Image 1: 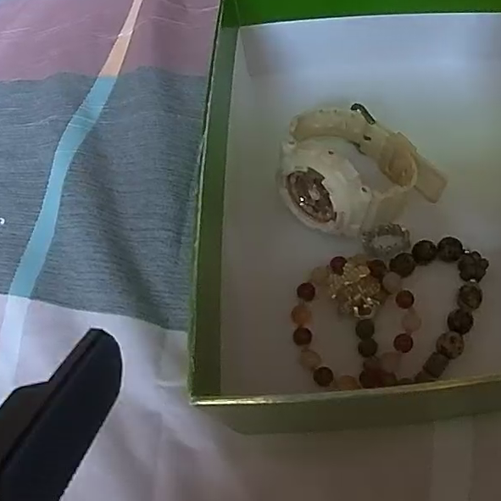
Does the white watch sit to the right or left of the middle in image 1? Right
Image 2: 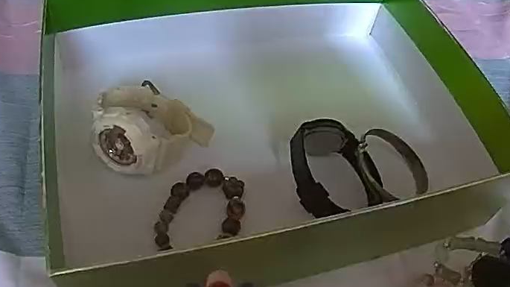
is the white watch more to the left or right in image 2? Left
